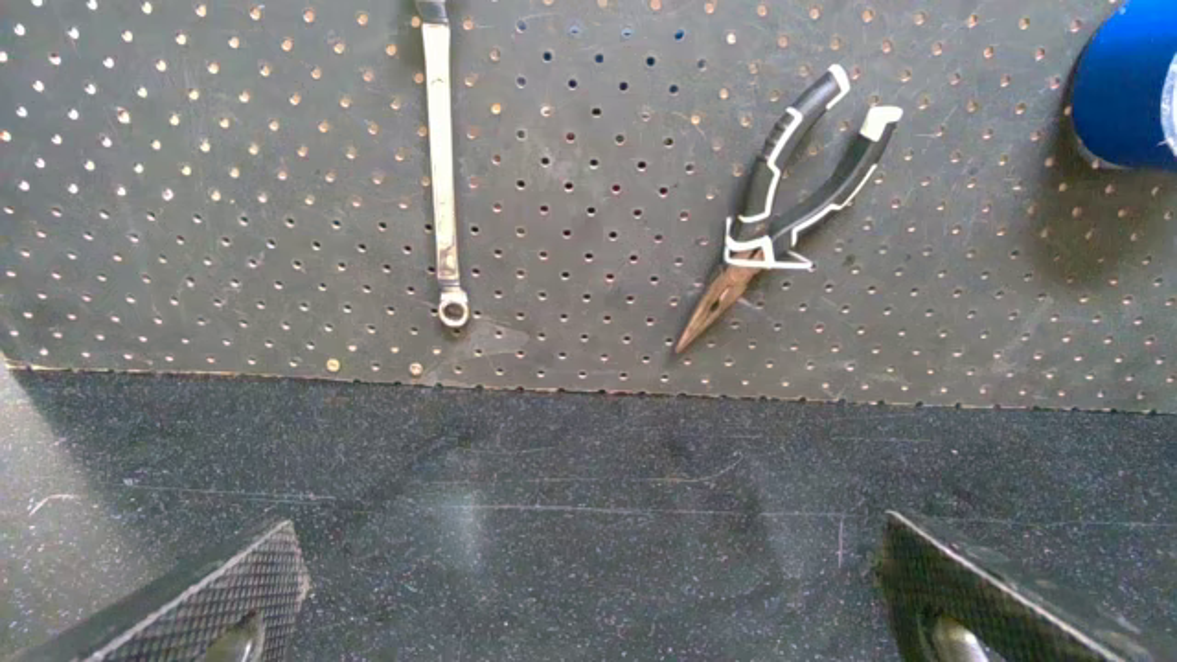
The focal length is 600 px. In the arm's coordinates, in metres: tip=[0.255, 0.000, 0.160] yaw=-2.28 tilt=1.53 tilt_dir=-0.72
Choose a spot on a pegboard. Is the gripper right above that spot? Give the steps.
Pegboard: pixel (223, 184)
Where the gripper would land: below the picture
Error right in the picture ~ -0.209 m
Error up in the picture ~ 0.247 m
Picture right, in the arm's axes = (cos(yaw), sin(yaw)) = (cos(-2.28), sin(-2.28)) = (-0.651, -0.759)
Picture up, in the arm's axes = (-sin(yaw), cos(yaw)) = (0.759, -0.651)
Move = error right * picture right + error up * picture up = -0.209 * (-0.651, -0.759) + 0.247 * (0.759, -0.651) = (0.324, -0.002) m
New position = tip + move = (0.255, 0.000) + (0.324, -0.002) = (0.579, -0.002) m
Length of the move = sqrt(0.324**2 + (-0.002)**2) = 0.324 m
Lined up (within 0.02 m)? 0.324 >= 0.02, so no
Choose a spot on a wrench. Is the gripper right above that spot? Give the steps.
Wrench: pixel (444, 168)
Where the gripper would land: below the picture
Error right in the picture ~ -0.084 m
Error up in the picture ~ 0.242 m
Picture right, in the arm's axes = (cos(yaw), sin(yaw)) = (cos(-2.28), sin(-2.28)) = (-0.651, -0.759)
Picture up, in the arm's axes = (-sin(yaw), cos(yaw)) = (0.759, -0.651)
Move = error right * picture right + error up * picture up = -0.084 * (-0.651, -0.759) + 0.242 * (0.759, -0.651) = (0.238, -0.094) m
New position = tip + move = (0.255, 0.000) + (0.238, -0.094) = (0.493, -0.094) m
Length of the move = sqrt(0.238**2 + (-0.094)**2) = 0.256 m
Lined up (within 0.02 m)? 0.256 >= 0.02, so no
